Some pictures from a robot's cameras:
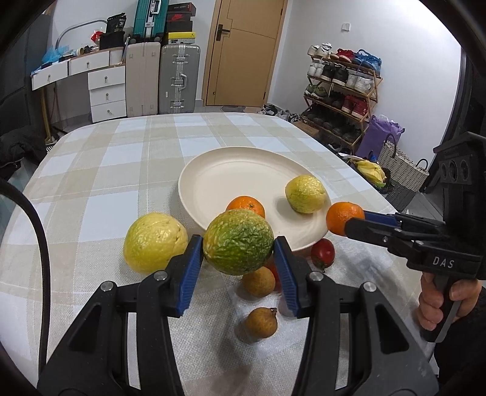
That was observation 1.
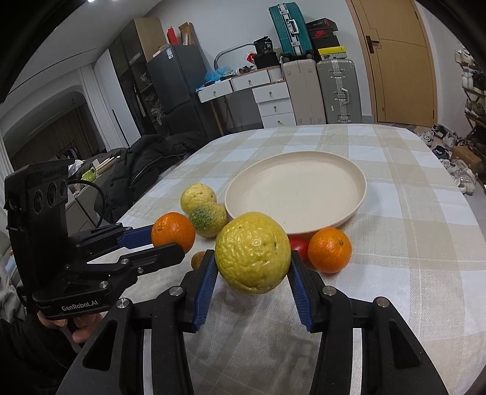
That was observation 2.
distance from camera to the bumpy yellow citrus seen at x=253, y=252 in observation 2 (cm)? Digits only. 10.0
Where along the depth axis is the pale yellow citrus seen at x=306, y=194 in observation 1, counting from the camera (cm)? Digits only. 24.9
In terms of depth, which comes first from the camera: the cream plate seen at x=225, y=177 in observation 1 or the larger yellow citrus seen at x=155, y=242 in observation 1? larger yellow citrus
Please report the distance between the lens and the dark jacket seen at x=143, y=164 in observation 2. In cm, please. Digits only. 77.0
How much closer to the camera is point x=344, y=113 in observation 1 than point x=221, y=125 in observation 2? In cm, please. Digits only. 102.2
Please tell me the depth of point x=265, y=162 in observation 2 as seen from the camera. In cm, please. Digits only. 33.6
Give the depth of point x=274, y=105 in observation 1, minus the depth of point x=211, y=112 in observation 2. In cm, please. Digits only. 55.9
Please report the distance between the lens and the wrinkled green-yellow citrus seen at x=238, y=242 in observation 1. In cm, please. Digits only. 10.9
